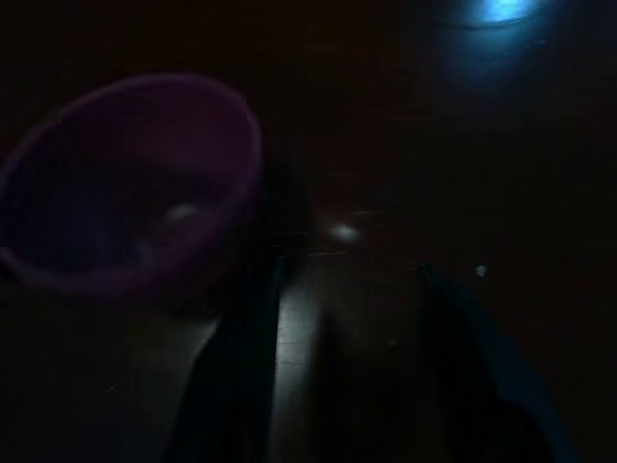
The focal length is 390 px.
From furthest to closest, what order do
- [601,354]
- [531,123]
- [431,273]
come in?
[531,123], [601,354], [431,273]

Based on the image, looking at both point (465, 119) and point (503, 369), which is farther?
point (465, 119)

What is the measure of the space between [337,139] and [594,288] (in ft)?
0.45

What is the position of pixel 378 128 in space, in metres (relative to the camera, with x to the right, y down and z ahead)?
(0.038, -0.054, 0.216)

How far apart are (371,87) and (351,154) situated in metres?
0.05

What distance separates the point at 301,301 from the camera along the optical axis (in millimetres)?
171

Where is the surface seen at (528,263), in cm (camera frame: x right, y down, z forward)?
(9.6, 1.6, 17.1)

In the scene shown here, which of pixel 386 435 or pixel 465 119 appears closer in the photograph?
pixel 386 435

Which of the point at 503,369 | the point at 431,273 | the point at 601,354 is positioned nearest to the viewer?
the point at 503,369

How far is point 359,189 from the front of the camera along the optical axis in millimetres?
197

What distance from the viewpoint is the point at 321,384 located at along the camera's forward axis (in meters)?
0.15

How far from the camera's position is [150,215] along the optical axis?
18.4cm

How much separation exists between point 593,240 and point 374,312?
0.10m

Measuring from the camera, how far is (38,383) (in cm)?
16.7

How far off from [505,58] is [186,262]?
8.80 inches

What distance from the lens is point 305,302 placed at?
0.17 m

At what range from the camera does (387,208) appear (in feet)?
0.62

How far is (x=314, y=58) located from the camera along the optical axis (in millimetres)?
253

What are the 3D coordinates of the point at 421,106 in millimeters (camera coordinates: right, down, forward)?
(64, -68, 222)

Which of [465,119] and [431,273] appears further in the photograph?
[465,119]

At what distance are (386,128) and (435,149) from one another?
29mm

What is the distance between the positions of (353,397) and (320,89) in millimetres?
173

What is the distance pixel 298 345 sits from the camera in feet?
0.53
